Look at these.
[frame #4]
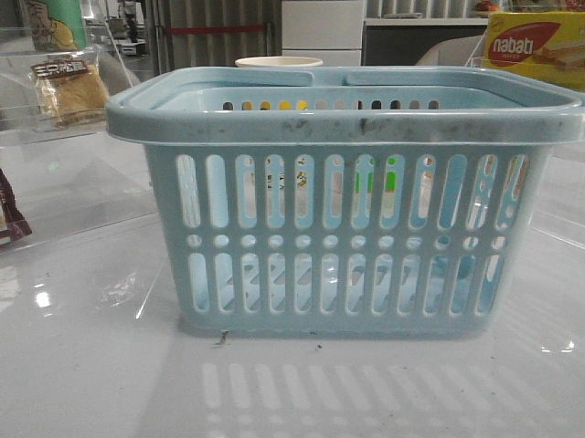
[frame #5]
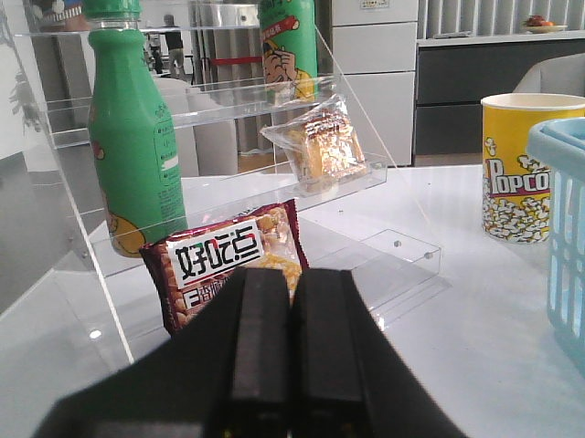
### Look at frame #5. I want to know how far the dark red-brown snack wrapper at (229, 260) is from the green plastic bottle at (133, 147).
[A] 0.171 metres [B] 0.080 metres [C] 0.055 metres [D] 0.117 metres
[D]

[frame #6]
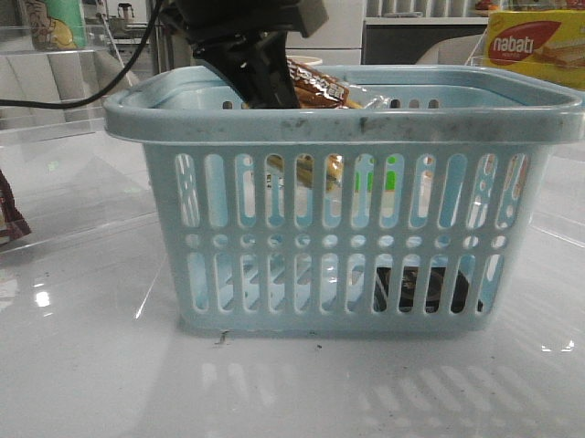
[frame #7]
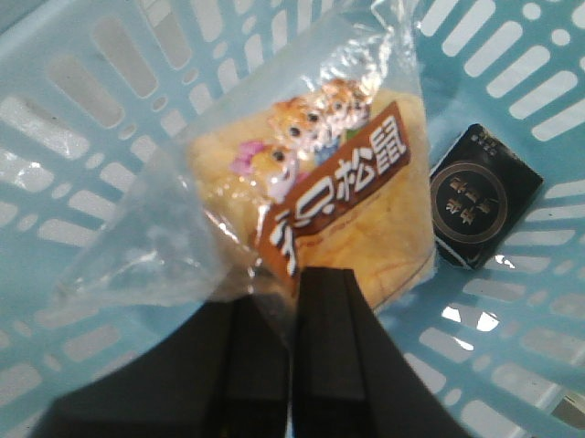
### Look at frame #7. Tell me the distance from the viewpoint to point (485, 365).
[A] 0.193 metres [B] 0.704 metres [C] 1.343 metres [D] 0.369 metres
[A]

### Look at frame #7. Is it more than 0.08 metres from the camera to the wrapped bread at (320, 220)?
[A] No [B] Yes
[B]

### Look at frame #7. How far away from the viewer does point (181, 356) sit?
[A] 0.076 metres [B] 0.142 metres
[A]

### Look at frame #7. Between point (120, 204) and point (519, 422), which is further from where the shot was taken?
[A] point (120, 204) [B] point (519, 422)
[A]

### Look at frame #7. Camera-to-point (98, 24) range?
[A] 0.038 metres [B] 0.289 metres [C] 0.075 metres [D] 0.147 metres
[D]

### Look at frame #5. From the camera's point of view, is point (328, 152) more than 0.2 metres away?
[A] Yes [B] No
[A]

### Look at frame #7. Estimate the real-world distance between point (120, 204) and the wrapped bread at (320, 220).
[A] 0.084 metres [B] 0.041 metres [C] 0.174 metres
[C]

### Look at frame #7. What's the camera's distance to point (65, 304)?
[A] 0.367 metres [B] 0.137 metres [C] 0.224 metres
[C]

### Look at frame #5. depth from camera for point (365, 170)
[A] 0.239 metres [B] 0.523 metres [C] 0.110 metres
[B]

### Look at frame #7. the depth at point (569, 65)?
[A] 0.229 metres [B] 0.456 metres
[A]

